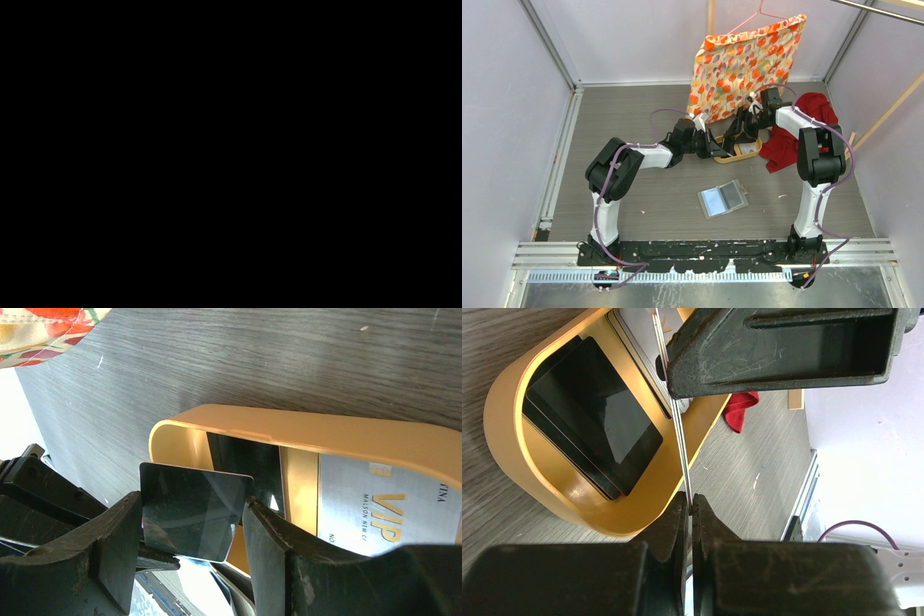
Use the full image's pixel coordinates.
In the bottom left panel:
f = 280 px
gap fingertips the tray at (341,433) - 78 mm
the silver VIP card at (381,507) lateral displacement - 85 mm right
